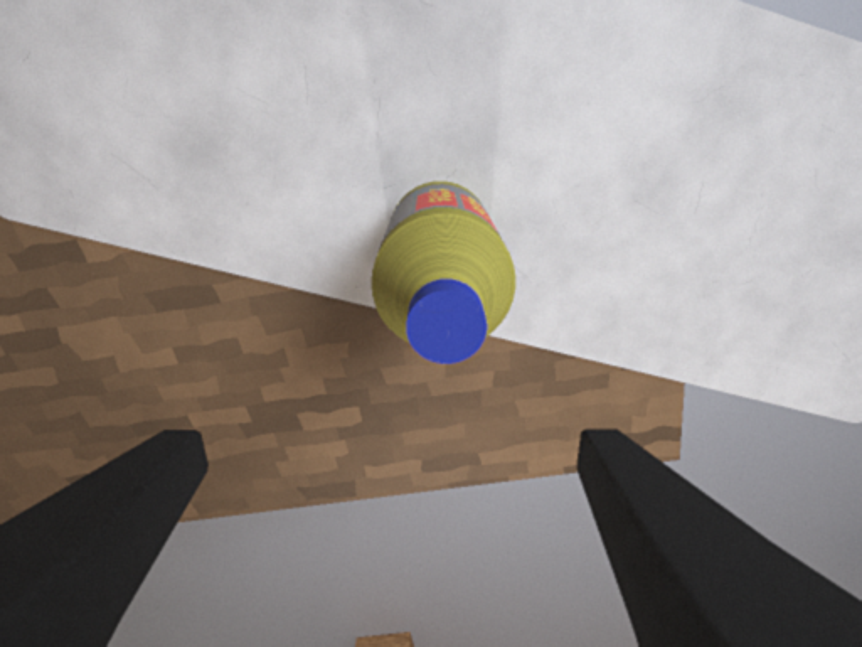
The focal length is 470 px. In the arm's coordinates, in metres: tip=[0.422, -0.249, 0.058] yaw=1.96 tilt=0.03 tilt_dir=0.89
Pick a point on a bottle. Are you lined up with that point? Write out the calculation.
Bottle: at (441, 263)
Spot straight below the gripper: (410, 280)
Gap right in the picture ≈ 0.013 m
Gap up in the picture ≈ 0.007 m
Picture right, in the arm's axes = (cos(yaw), sin(yaw)) = (cos(1.96), sin(1.96)) = (-0.379, 0.925)
Picture up, in the arm's axes = (-sin(yaw), cos(yaw)) = (-0.925, -0.379)
Move = gap right · picture right + gap up · picture up = 0.013 · (-0.379, 0.925) + 0.007 · (-0.925, -0.379) = (-0.011, 0.009) m
Goal = tip + move = (0.422, -0.249) + (-0.011, 0.009) = (0.411, -0.240) m
Length of the move = √((-0.011)² + 0.009²) = 0.014 m
Lined up (within 0.02 m)? 0.014 < 0.02, so yes
